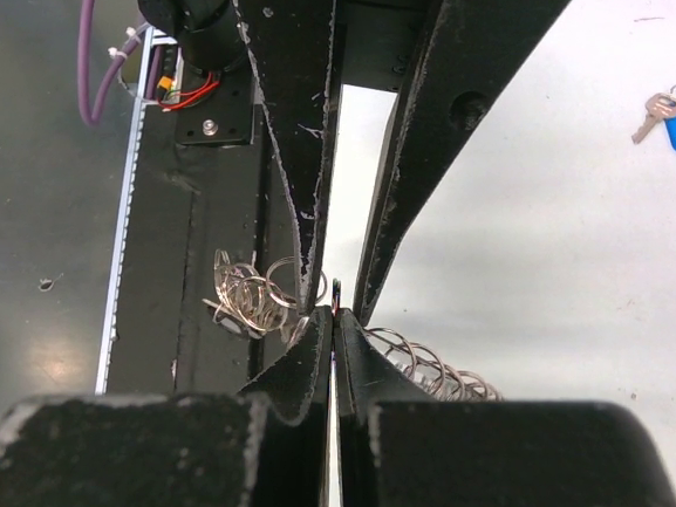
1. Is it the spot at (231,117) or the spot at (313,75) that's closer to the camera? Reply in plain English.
Looking at the spot at (231,117) and the spot at (313,75), what sits nearer the lens is the spot at (313,75).
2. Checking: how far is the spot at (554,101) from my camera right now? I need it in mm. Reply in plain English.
The depth of the spot at (554,101) is 403 mm.
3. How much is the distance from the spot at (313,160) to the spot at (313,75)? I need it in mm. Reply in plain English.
The segment joining the spot at (313,160) and the spot at (313,75) has a length of 23 mm.
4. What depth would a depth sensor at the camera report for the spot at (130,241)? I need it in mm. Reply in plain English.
The camera is separated from the spot at (130,241) by 401 mm.
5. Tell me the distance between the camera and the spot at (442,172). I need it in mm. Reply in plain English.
As far as I can tell, the spot at (442,172) is 113 mm from the camera.
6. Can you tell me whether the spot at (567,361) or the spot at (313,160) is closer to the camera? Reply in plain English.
Looking at the spot at (567,361) and the spot at (313,160), what sits nearer the lens is the spot at (313,160).
